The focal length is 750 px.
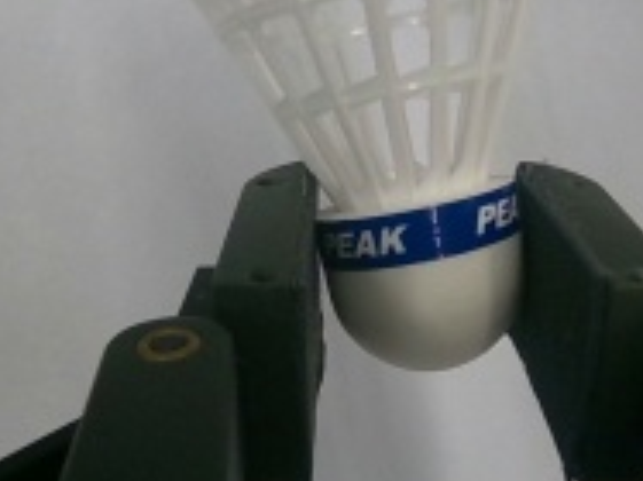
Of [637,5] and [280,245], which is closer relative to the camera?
[280,245]

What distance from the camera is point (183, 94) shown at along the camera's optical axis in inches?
7.23

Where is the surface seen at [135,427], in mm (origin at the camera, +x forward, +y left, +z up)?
(64, 15, -16)

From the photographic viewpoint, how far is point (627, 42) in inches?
7.20

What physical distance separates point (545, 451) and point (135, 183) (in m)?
0.113

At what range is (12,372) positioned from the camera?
0.173m

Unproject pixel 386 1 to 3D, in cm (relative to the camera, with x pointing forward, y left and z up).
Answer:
(7.9, -0.7, 2.5)

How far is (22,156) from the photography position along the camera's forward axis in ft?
0.598

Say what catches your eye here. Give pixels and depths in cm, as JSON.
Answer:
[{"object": "white shuttlecock", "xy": [417, 91], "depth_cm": 8.4}]

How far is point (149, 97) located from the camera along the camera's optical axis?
0.603 ft

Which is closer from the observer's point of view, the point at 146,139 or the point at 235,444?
the point at 235,444

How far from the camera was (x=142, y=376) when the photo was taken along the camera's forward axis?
7.0cm

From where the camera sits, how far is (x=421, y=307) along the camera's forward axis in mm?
93

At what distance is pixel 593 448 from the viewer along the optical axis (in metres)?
0.081

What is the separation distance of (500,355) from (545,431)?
0.064 ft

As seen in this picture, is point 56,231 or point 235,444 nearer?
point 235,444

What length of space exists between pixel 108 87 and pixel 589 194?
128 millimetres
